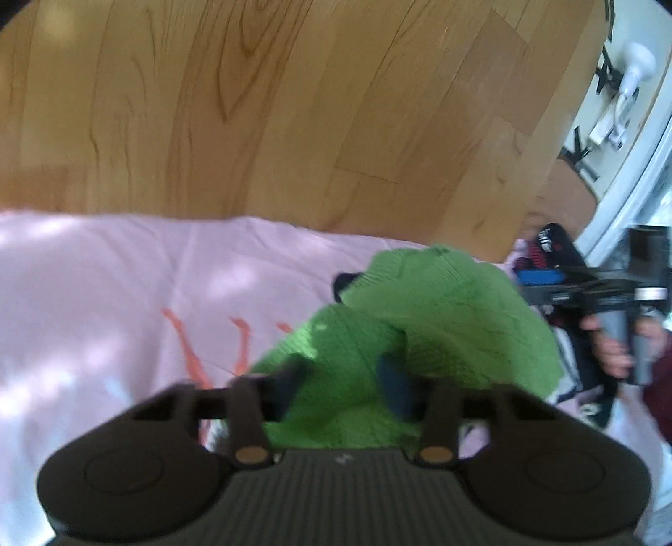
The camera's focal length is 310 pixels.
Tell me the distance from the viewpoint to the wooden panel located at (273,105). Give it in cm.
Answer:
27.3 centimeters.
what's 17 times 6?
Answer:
17 times 6 is 102.
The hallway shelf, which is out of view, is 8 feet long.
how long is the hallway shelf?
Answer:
The hallway shelf is 8 feet long.
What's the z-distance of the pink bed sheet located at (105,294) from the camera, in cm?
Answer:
18.0 centimeters.
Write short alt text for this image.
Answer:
A gripper camera view of a crumpled green cloth, with a person's hand holding a device off to the right.
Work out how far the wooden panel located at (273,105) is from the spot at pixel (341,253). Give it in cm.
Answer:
17.5 centimeters.
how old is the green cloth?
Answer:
Can't tell its age from a photo.
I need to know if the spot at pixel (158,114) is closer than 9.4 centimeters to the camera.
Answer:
No.
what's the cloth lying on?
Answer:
A light pink sheet
